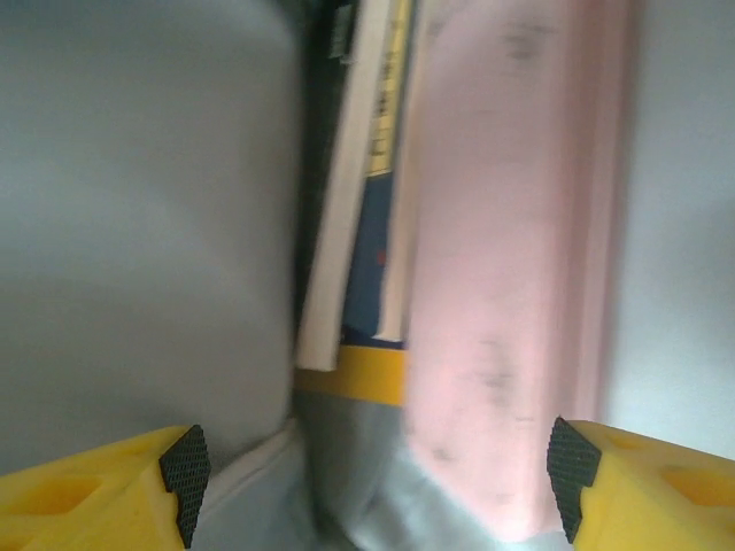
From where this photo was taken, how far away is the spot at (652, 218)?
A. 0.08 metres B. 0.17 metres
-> B. 0.17 metres
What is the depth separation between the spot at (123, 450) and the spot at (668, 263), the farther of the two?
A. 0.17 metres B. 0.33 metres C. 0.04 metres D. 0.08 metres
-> D. 0.08 metres
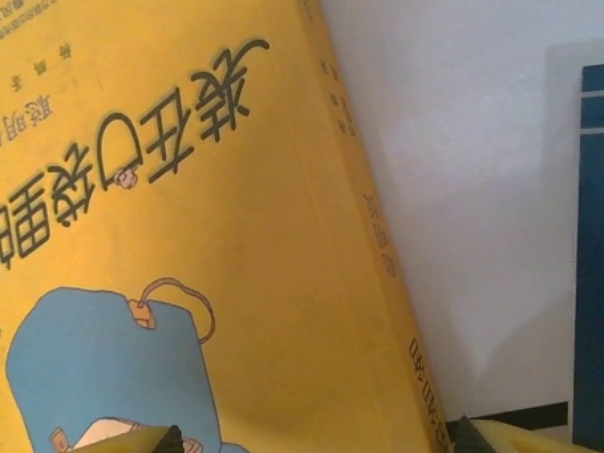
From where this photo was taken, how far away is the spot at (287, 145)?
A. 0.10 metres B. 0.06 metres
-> A. 0.10 metres
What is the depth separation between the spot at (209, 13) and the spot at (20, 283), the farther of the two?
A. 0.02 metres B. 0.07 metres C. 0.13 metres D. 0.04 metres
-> A. 0.02 metres
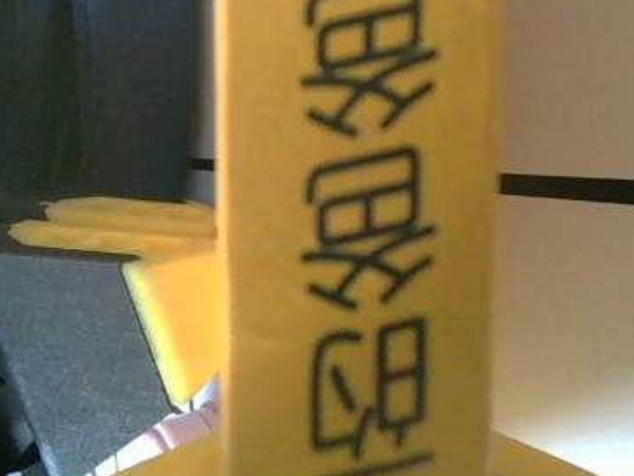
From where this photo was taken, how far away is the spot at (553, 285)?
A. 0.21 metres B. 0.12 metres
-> B. 0.12 metres
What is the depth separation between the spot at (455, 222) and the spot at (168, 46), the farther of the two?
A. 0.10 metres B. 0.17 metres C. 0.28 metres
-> B. 0.17 metres
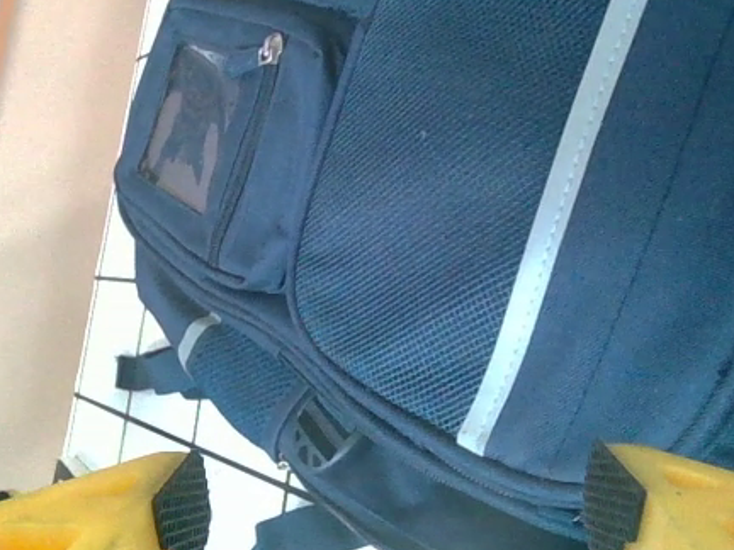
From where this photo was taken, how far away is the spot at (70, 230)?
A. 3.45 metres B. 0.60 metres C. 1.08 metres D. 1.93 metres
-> B. 0.60 metres
